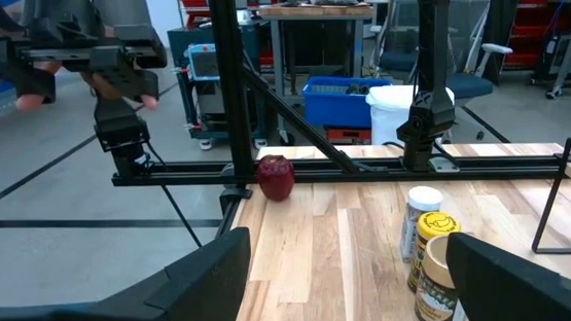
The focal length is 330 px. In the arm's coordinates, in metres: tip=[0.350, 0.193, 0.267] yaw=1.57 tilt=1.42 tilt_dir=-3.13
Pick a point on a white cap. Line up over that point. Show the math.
White cap: at (426, 197)
Going straight down, the gripper lands: below the image
Gap right in the image ~ 0.123 m
Gap up in the image ~ 0.302 m
Image right, in the arm's axes = (cos(yaw), sin(yaw)) = (cos(1.57), sin(1.57)) = (0.001, 1.000)
Image up, in the arm's axes = (-sin(yaw), cos(yaw)) = (-1.000, 0.001)
Move = gap right * image right + gap up * image up = 0.123 * (0.001, 1.000) + 0.302 * (-1.000, 0.001) = (-0.302, 0.123) m
Goal = tip + move = (0.350, 0.193) + (-0.302, 0.123) = (0.048, 0.316) m
Distance to move = sqrt((-0.302)**2 + 0.123**2) = 0.326 m
Lined up before the move (within 0.02 m)? 0.326 >= 0.02, so no
